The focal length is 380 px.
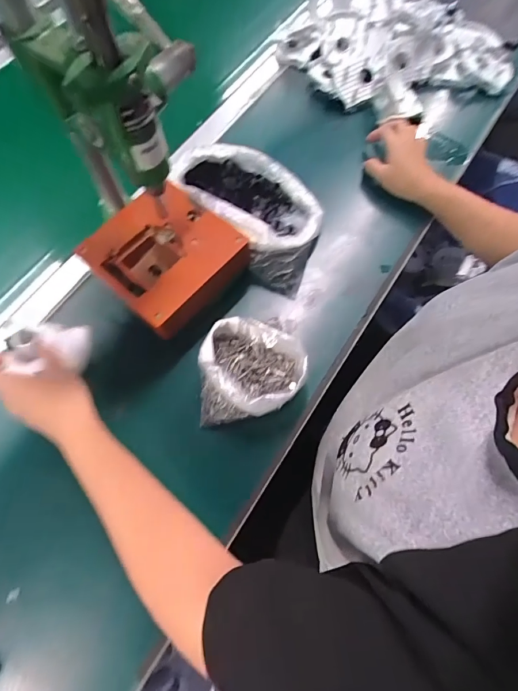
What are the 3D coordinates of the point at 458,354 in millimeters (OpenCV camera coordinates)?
(163, 7, 313)

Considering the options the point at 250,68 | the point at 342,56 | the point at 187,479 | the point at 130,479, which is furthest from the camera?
the point at 250,68

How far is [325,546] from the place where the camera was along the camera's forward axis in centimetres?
43.4

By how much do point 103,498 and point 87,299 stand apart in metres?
0.29

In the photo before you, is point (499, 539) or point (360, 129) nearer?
point (499, 539)

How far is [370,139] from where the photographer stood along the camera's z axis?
1.812 ft

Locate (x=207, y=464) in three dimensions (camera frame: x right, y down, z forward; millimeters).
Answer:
(-61, 140, 452)

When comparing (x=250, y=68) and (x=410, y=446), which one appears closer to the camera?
(x=410, y=446)

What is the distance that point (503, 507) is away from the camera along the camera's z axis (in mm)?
202

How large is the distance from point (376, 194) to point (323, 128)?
16.0 centimetres

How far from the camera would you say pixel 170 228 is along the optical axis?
457 millimetres

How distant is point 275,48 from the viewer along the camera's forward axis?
648 mm

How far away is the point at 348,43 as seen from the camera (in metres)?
0.58

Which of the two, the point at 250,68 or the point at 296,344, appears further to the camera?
the point at 250,68

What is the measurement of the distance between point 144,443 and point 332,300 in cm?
42.9

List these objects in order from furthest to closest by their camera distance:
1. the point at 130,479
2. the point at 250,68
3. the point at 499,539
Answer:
the point at 250,68 → the point at 130,479 → the point at 499,539

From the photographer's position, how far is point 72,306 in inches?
20.39

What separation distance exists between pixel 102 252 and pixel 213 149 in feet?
0.70

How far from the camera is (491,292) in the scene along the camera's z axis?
311 mm

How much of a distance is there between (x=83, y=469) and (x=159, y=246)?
0.27 metres

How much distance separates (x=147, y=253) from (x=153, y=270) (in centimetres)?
2.1

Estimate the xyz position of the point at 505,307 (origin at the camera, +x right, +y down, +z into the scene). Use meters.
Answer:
(0.187, -0.029, 0.291)

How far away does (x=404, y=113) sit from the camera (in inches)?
22.63
